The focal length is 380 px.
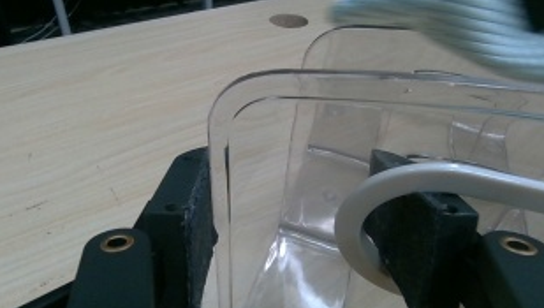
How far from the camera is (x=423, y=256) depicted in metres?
0.076

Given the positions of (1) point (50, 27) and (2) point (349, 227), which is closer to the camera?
(2) point (349, 227)

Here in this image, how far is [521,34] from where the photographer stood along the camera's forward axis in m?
0.107

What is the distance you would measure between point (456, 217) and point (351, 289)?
139 millimetres

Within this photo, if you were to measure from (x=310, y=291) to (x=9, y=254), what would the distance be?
16.3cm

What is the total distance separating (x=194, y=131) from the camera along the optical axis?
0.297m

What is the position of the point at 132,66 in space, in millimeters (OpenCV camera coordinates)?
(-138, -87, 374)

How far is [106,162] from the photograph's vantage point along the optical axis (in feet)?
0.861

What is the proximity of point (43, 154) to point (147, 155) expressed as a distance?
0.074m

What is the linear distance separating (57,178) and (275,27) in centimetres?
31.5

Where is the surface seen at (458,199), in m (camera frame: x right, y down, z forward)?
(0.038, 0.009, 0.079)

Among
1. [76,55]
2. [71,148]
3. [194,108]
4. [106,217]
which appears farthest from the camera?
[76,55]

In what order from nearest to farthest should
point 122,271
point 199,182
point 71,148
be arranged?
point 122,271, point 199,182, point 71,148

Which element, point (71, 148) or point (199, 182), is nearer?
point (199, 182)

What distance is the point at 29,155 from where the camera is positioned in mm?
264

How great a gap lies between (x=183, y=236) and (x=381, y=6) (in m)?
0.098

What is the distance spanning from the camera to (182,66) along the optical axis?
37.9 centimetres

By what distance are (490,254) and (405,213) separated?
0.020 metres

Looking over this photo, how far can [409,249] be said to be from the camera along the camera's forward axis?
0.083 metres

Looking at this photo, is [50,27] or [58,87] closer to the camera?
[58,87]

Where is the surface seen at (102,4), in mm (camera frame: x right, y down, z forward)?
(-928, -822, 2052)

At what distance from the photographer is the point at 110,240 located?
0.221 ft

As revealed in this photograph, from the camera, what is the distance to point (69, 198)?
236mm
